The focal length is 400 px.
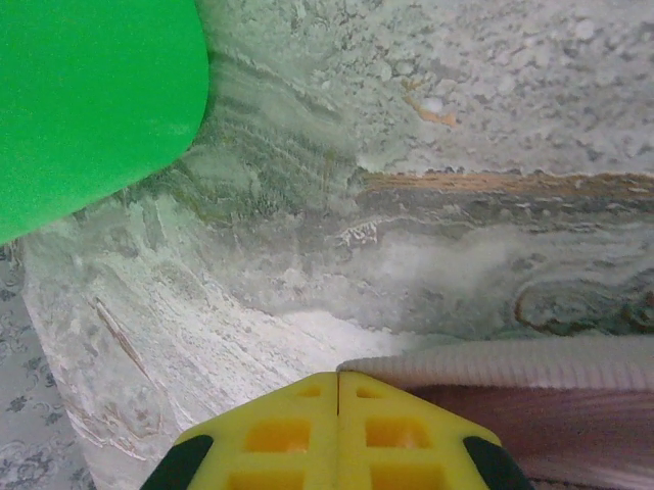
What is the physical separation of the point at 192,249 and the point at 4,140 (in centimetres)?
8.8

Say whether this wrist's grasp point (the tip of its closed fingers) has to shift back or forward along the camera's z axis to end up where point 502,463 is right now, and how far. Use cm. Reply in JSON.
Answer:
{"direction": "back", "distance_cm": 3.7}

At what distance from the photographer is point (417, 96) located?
97 millimetres

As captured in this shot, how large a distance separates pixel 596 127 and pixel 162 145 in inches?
4.32

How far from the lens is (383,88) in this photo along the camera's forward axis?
100 mm

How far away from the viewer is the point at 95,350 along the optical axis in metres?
0.238

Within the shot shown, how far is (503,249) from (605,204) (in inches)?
0.91

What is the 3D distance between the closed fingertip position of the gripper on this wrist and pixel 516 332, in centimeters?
4.8

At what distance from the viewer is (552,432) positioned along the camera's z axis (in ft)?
0.297

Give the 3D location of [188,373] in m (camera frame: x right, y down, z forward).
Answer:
(-0.068, 0.061, 0.190)

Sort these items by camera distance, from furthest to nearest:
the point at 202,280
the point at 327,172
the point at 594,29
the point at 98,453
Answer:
the point at 98,453 > the point at 202,280 > the point at 327,172 > the point at 594,29

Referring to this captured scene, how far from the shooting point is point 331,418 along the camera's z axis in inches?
2.69

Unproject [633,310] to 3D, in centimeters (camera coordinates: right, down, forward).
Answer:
(6.6, 1.4, 8.7)

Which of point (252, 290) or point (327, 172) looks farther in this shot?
point (252, 290)

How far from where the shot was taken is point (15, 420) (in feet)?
1.038

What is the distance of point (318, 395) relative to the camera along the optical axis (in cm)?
7.9

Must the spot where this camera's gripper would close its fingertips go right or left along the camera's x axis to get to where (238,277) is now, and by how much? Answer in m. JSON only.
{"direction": "left", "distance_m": 0.036}

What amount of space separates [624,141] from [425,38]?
0.047 m

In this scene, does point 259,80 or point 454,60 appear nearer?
point 454,60

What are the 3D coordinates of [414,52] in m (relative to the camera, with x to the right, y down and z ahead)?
(0.019, -0.046, 0.094)

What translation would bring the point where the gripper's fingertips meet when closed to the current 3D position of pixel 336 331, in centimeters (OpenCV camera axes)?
(0.0, -0.7, 4.0)

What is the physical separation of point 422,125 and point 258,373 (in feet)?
0.379

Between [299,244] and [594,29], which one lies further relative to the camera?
[299,244]

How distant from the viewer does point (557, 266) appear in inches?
3.62

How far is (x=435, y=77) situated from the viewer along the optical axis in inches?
3.67

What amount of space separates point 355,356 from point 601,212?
0.268ft

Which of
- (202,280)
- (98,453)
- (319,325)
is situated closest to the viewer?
(319,325)
